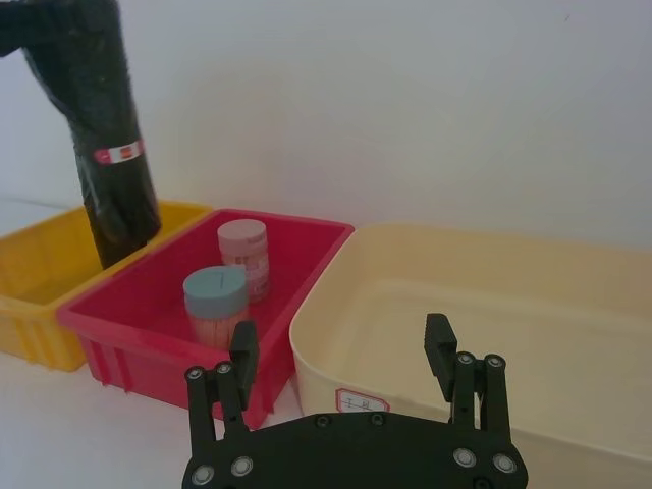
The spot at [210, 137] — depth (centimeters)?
about 54.0 centimeters

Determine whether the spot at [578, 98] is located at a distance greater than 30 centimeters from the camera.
yes

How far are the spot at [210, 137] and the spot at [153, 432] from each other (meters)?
about 0.377 meters

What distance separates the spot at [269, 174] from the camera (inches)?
about 21.1 inches

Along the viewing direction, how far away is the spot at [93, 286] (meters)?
about 0.338 meters

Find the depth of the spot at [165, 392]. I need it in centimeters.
about 31.1 centimeters

